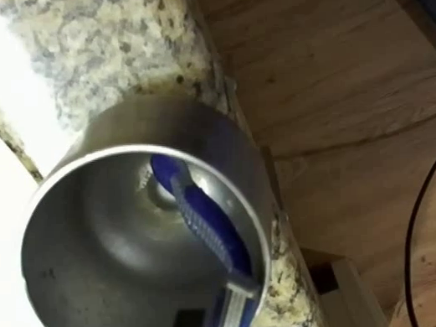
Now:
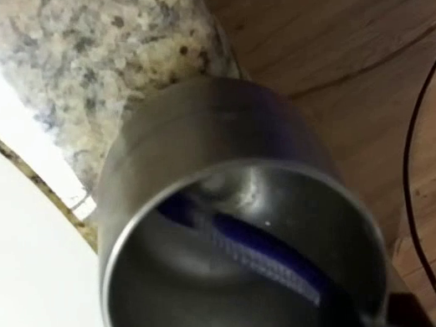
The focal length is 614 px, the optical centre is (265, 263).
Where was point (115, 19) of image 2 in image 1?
[123, 45]
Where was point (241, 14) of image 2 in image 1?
[274, 68]
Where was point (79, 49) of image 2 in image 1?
[90, 66]
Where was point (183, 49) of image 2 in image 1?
[179, 78]
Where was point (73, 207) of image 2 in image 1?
hidden
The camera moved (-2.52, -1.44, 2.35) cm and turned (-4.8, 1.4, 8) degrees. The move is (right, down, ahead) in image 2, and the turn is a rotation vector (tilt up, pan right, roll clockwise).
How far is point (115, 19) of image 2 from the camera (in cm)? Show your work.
Same point in image 1: (123, 45)
Lens distortion: small
Without the rotation = (123, 45) rotated by (4.8, -1.4, -8) degrees = (68, 8)
Parallax in x = 68 - 115 = -47 px
Pixels from centre = 68 - 265 = -197 px
Depth = (focal length * move right - pixels from centre * move ahead) / parallax = (614 * (-2.52) - (-197) * 2.35) / (-47) = (-1547.28 - (-462.95)) / (-47) = -1084.33 / (-47) = 23.1 cm
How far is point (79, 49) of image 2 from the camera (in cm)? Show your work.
Same point in image 1: (90, 66)
Lens distortion: small
Without the rotation = (90, 66) rotated by (4.8, -1.4, -8) degrees = (38, 35)
Parallax in x = 38 - 79 = -41 px
Pixels from centre = 38 - 265 = -227 px
Depth = (focal length * move right - pixels from centre * move ahead) / parallax = (614 * (-2.52) - (-227) * 2.35) / (-41) = (-1547.28 - (-533.45)) / (-41) = -1013.83 / (-41) = 24.7 cm
